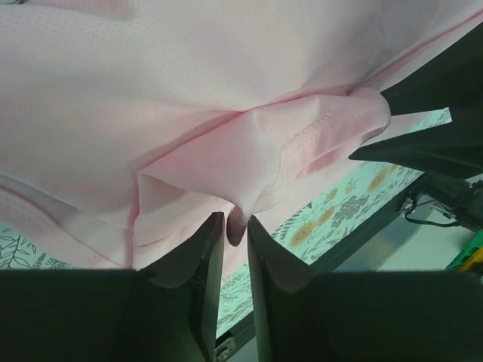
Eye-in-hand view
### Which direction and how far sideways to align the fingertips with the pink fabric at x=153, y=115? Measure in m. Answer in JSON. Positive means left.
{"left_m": 0.036}

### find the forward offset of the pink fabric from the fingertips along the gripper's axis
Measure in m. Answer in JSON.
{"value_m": 0.029}

